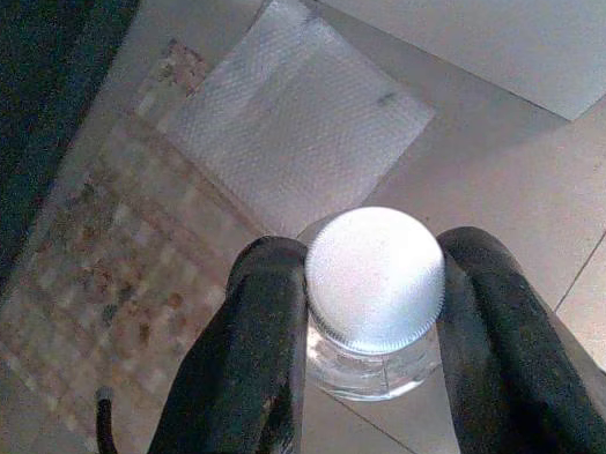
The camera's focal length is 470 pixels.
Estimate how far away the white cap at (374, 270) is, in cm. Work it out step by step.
Actual size: about 2.7 cm
Endpoints: (374, 207), (374, 354)
Size in the image = 354 - 207 = 147 px
Depth = focal length * actual size / size in the image = 470 * 2.7 / 147 = 8.6 cm
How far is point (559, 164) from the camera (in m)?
0.606
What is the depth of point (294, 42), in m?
0.677
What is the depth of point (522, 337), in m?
0.063
